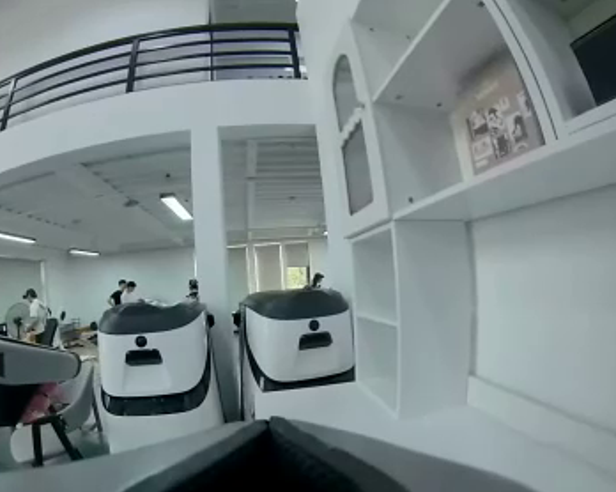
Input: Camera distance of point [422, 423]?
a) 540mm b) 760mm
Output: a
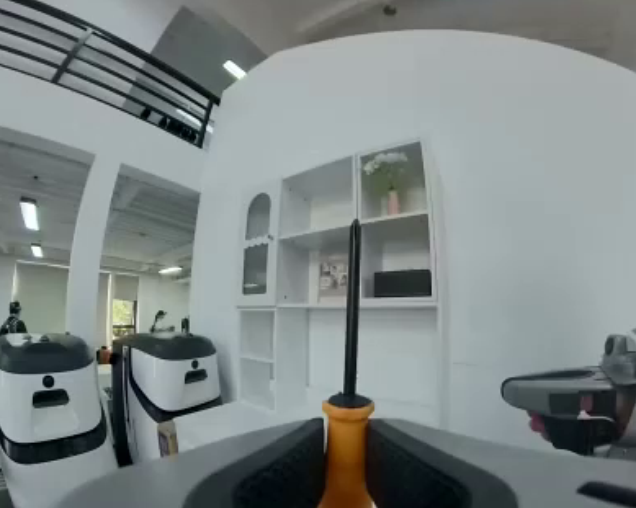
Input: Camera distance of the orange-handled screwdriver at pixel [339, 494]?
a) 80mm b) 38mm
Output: a
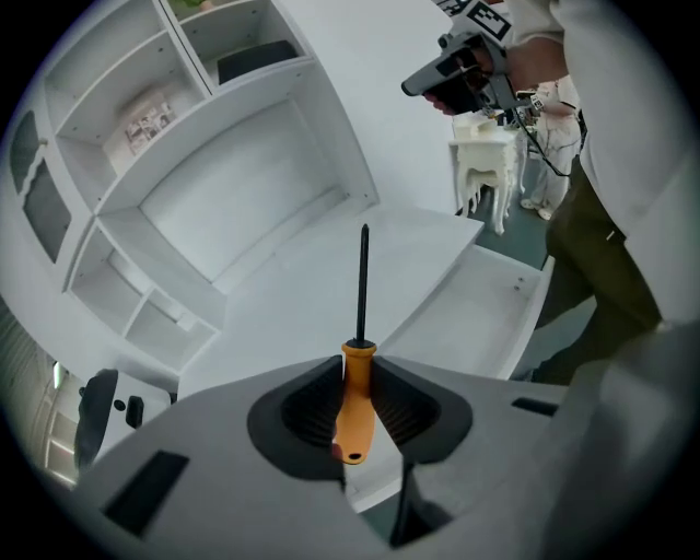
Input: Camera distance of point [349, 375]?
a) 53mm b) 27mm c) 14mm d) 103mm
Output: d
